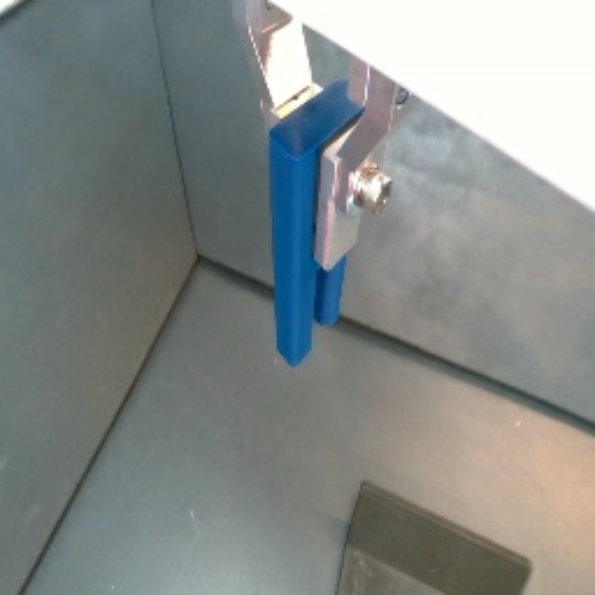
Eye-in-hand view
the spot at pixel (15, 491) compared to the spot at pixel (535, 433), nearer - The spot at pixel (15, 491).
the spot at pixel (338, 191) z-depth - 0.119 m.
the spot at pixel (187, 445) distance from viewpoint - 0.307 m.
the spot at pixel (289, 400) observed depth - 0.330 m.
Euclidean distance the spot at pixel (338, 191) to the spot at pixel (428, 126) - 0.252 m.
